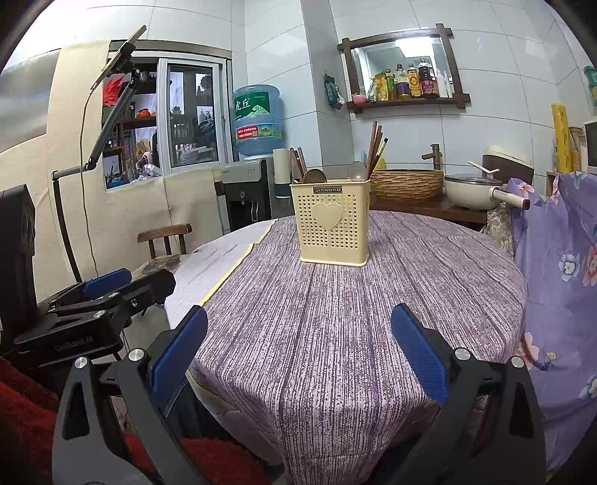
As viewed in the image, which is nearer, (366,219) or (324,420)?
(324,420)

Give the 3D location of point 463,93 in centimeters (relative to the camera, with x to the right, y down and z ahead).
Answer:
(88.9, -79.8, 80.7)

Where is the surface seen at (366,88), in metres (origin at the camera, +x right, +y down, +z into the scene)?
(0.426, -0.964, 1.175)

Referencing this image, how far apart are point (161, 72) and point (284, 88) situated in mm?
703

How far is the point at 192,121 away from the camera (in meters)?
1.089

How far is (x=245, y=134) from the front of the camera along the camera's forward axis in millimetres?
1034

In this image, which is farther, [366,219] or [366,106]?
[366,106]

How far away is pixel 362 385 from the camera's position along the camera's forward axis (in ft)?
0.565

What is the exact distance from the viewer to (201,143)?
3.770ft

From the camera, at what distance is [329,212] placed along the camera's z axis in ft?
1.303

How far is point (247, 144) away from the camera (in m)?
1.068

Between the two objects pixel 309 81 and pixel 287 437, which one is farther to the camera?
pixel 309 81

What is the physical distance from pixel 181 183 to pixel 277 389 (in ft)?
3.631

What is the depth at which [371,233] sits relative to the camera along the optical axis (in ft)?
1.823

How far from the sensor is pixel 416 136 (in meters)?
1.104

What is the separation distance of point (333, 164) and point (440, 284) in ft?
3.338

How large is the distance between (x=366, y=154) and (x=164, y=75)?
4.221 ft
